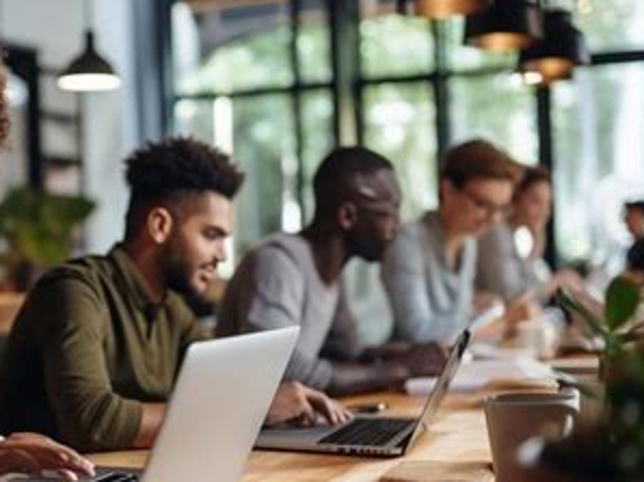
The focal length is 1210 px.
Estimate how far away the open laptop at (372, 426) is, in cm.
190.5
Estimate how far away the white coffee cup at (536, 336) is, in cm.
329.9
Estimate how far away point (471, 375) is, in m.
2.617
